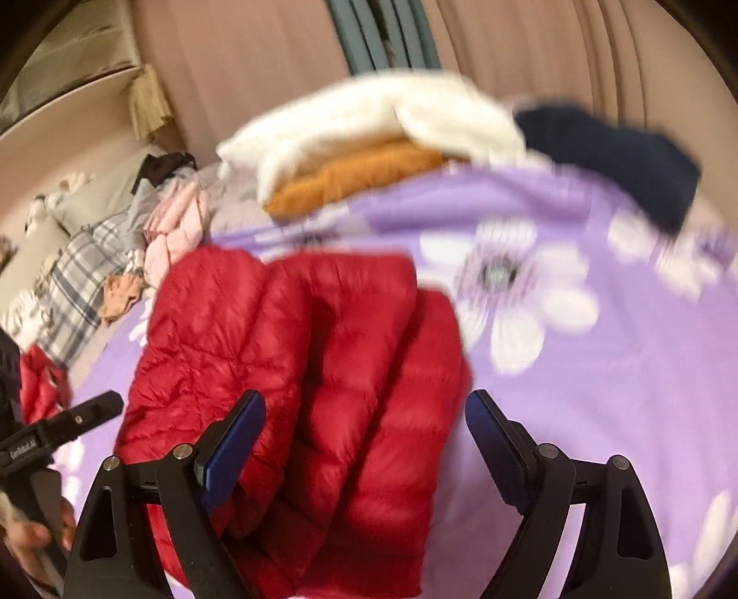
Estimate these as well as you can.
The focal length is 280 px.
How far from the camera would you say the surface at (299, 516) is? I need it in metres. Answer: Approximately 0.106 m
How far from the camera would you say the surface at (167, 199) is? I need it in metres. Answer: Approximately 0.533 m
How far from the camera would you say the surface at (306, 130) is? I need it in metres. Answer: Approximately 0.387 m
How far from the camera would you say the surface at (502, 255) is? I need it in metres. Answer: Approximately 0.312 m
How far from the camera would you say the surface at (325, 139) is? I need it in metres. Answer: Approximately 0.386 m
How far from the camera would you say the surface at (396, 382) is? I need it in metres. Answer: Approximately 0.161 m
